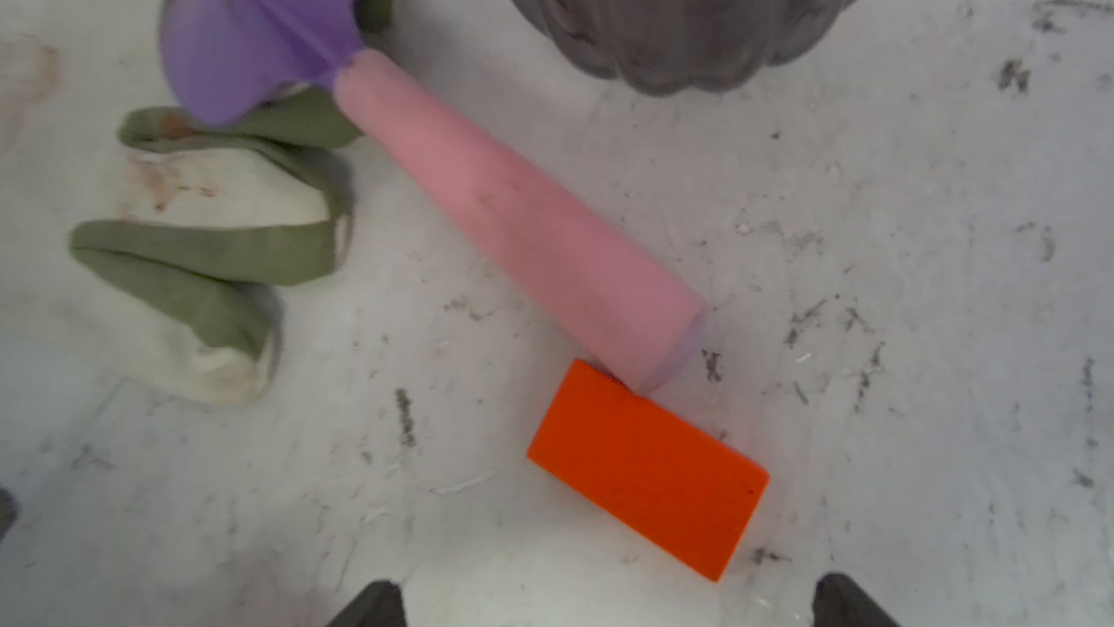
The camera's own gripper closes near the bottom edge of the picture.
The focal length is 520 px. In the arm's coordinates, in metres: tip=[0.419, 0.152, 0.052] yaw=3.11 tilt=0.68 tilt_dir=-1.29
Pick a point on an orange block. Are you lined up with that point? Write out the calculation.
Orange block: pixel (644, 473)
Going straight down, the gripper lands at: (631, 551)
Error right in the image: about 0.005 m
Error up in the image: about 0.019 m
Image right, in the arm's axes = (cos(yaw), sin(yaw)) = (cos(3.11), sin(3.11)) = (-1.000, 0.032)
Image up, in the arm's axes = (-sin(yaw), cos(yaw)) = (-0.032, -1.000)
Move = error right * image right + error up * image up = 0.005 * (-1.000, 0.032) + 0.019 * (-0.032, -1.000) = (-0.006, -0.019) m
Goal = tip + move = (0.419, 0.152) + (-0.006, -0.019) = (0.413, 0.133) m
Distance to move = sqrt((-0.006)^2 + (-0.019)^2) = 0.01992 m
Lined up (within 0.02 m)? 0.01992 < 0.02, so yes
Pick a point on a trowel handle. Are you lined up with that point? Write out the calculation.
Trowel handle: pixel (528, 218)
Going straight down, the gripper lands at: (631, 551)
Error right in the image: about -0.016 m
Error up in the image: about 0.071 m
Image right, in the arm's axes = (cos(yaw), sin(yaw)) = (cos(3.11), sin(3.11)) = (-1.000, 0.032)
Image up, in the arm's axes = (-sin(yaw), cos(yaw)) = (-0.032, -1.000)
Move = error right * image right + error up * image up = -0.016 * (-1.000, 0.032) + 0.071 * (-0.032, -1.000) = (0.014, -0.072) m
Goal = tip + move = (0.419, 0.152) + (0.014, -0.072) = (0.433, 0.080) m
Distance to move = sqrt(0.014^2 + (-0.072)^2) = 0.073 m
Lined up (within 0.02 m)? 0.073 >= 0.02, so no
